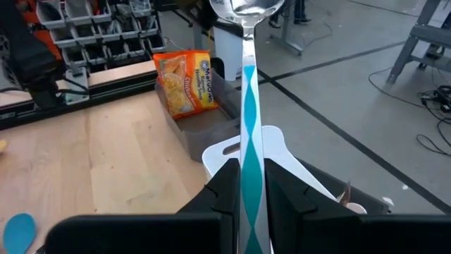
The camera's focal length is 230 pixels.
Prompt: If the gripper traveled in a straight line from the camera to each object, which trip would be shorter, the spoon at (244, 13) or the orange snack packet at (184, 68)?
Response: the spoon

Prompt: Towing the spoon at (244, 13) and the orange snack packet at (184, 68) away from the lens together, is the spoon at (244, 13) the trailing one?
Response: yes

